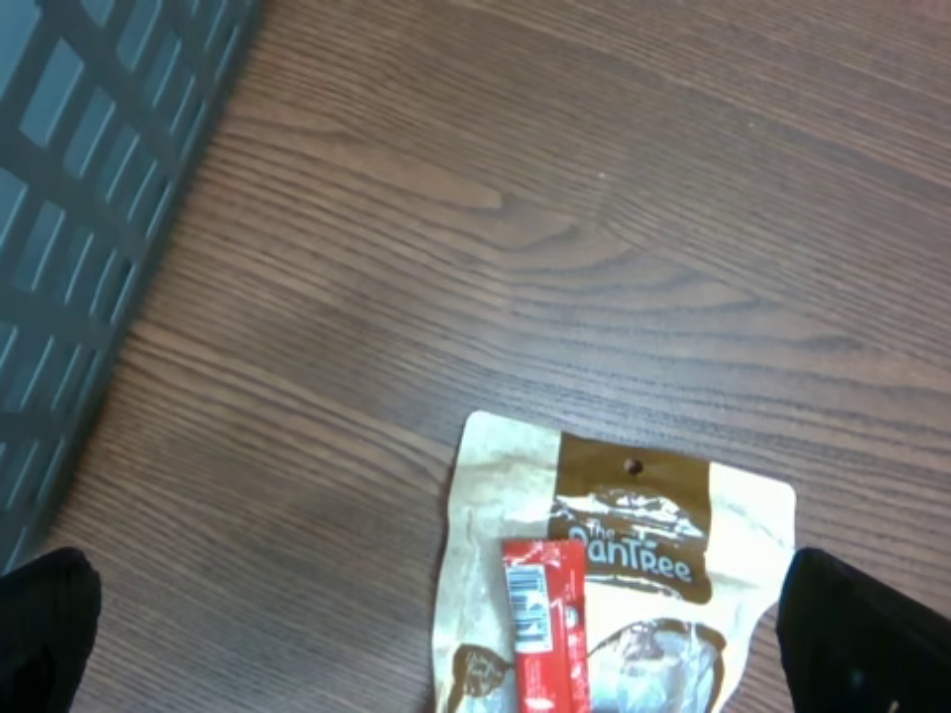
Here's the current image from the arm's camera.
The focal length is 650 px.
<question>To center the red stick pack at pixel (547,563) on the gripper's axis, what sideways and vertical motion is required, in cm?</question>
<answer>Right: 4.9 cm and down: 11.7 cm.</answer>
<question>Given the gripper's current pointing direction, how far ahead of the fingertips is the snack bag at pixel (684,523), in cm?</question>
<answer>14.7 cm.</answer>
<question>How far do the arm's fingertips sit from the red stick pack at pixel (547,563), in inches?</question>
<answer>7.1 in.</answer>
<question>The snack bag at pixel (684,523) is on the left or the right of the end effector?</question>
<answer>Right.</answer>
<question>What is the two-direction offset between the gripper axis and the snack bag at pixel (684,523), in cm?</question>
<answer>Right: 11.1 cm and down: 11.4 cm.</answer>
